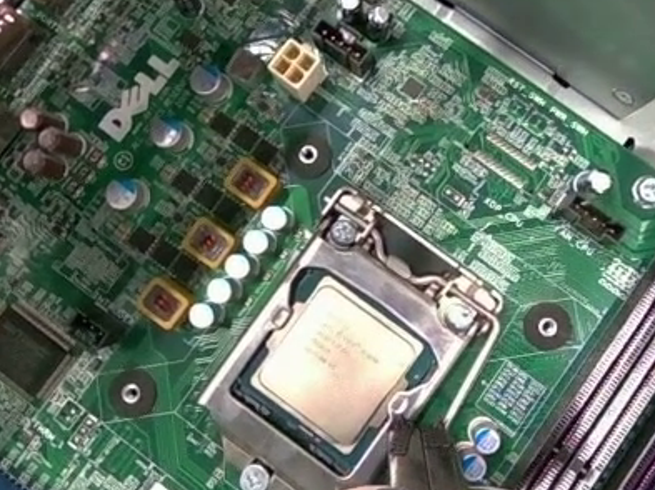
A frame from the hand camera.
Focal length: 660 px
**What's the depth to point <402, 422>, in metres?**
Around 0.159 metres.

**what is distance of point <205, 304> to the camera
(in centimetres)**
16.7 centimetres, roughly.

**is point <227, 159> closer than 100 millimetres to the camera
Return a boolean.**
False

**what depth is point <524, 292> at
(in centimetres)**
It's roughly 16.7 centimetres from the lens.

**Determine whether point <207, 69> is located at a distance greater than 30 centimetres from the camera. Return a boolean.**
False

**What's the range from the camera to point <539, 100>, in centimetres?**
Maybe 16.8 centimetres.

